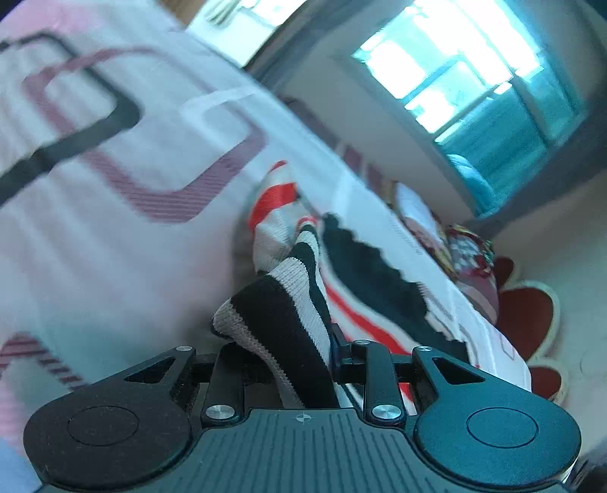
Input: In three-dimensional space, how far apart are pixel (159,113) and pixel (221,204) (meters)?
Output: approximately 0.124 m
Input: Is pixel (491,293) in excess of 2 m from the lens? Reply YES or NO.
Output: NO
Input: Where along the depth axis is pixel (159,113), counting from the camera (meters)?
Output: approximately 0.228 m
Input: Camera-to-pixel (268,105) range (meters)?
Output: approximately 0.418 m
